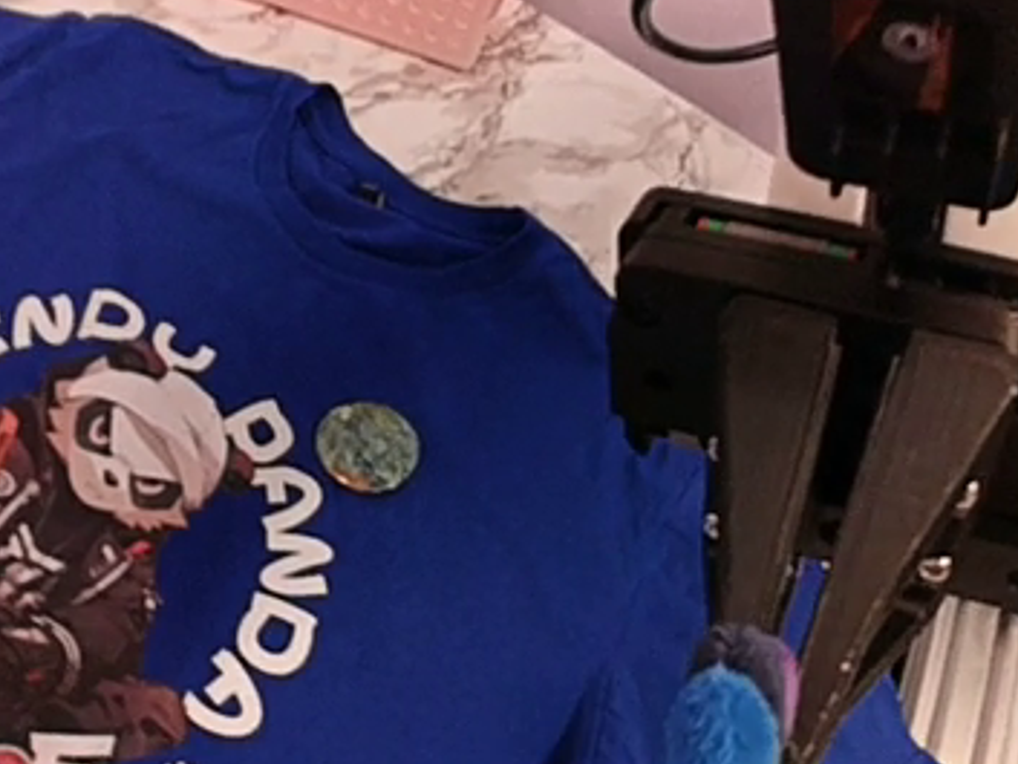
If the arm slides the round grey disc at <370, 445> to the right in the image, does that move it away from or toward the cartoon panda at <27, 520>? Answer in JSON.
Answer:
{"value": "away from"}
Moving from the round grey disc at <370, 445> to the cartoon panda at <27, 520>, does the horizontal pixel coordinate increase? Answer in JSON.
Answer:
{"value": "no"}
